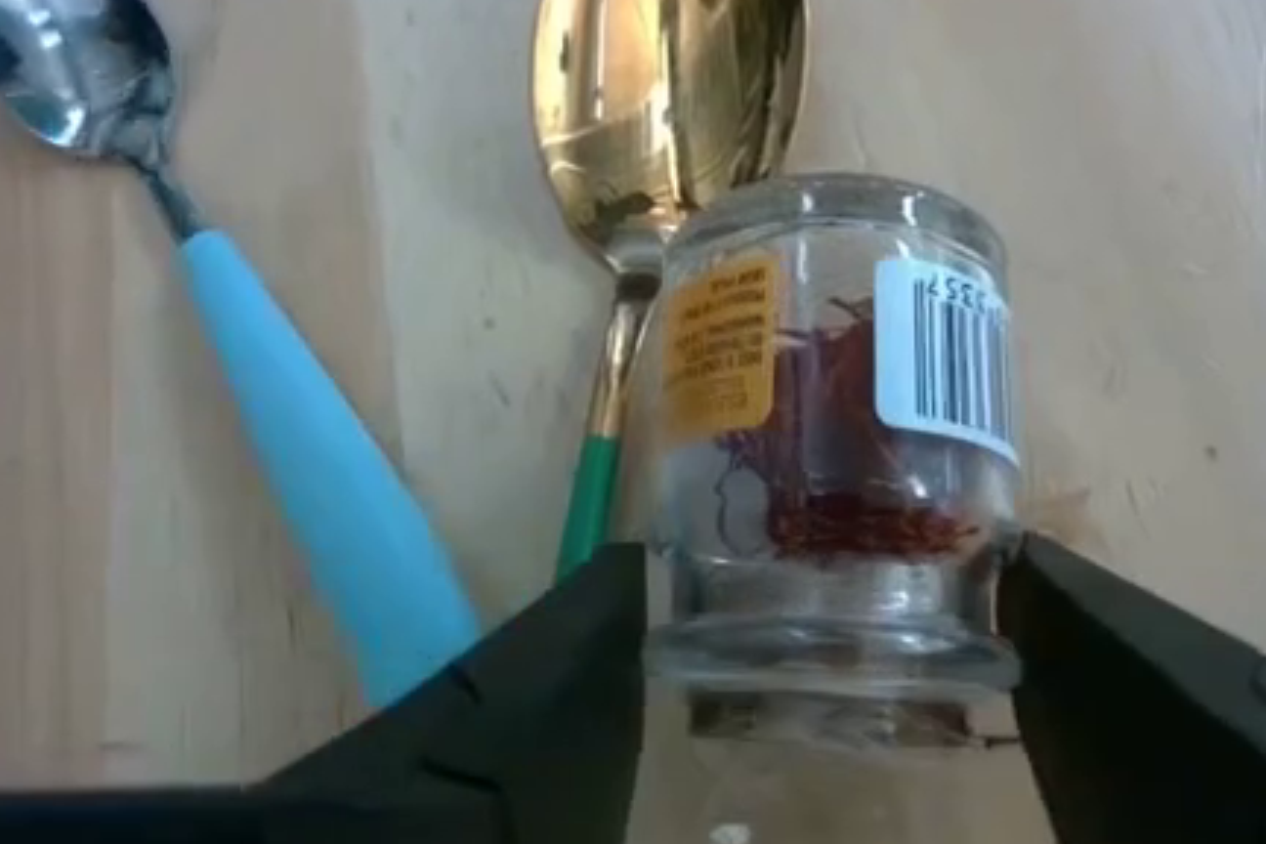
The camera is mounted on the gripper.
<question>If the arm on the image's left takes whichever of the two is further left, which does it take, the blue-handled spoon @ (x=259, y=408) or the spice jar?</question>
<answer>The blue-handled spoon.</answer>
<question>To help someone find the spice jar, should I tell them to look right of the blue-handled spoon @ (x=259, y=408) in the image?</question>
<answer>Yes.</answer>
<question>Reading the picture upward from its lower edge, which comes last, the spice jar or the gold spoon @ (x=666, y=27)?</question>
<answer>The gold spoon.</answer>
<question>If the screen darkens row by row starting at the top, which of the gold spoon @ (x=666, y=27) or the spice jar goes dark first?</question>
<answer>The gold spoon.</answer>
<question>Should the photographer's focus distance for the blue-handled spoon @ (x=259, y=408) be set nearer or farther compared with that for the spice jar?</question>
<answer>Farther.</answer>
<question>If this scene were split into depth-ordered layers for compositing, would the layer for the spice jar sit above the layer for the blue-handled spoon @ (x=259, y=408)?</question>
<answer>Yes.</answer>
